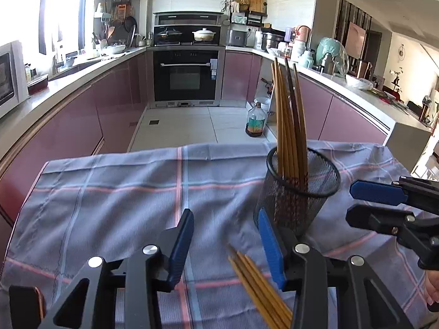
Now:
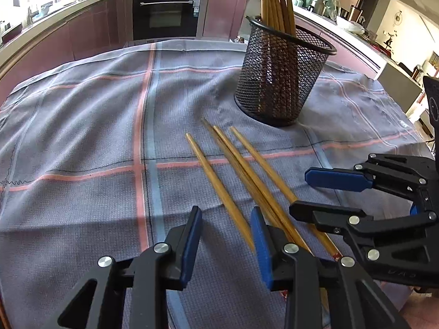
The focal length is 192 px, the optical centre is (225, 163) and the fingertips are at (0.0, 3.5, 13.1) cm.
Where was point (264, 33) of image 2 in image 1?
[278, 184]
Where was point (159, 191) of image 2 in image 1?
[198, 304]
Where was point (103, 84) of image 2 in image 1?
[139, 197]
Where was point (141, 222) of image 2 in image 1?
[186, 324]
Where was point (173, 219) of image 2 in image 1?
[208, 322]
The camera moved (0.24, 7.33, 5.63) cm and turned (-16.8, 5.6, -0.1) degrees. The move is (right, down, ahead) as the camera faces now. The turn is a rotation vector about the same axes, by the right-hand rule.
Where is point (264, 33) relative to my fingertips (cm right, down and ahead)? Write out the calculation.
Same point in image 1: (278, 184)
Lens distortion: too large to triangulate
Depth by eye ≈ 13.1 cm
Right of the camera ≈ 3.2 cm
Down from the camera ≈ -11.0 cm
Offset = (right, down, depth) − fingertips = (3.2, -11.0, 13.1) − (0.0, 3.5, 13.1) = (3.2, -14.5, 0.0) cm
Would the fingertips close on that exact spot? no
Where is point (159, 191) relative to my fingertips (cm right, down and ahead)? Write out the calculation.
Same point in image 1: (198, 304)
Lens distortion: too large to triangulate
Depth by eye ≈ 13.1 cm
Right of the camera ≈ -4.7 cm
Down from the camera ≈ 2.0 cm
Offset = (right, down, depth) − fingertips = (-4.7, 2.0, 13.1) − (0.0, 3.5, 13.1) = (-4.7, -1.5, 0.0) cm
Would the fingertips close on that exact spot? maybe
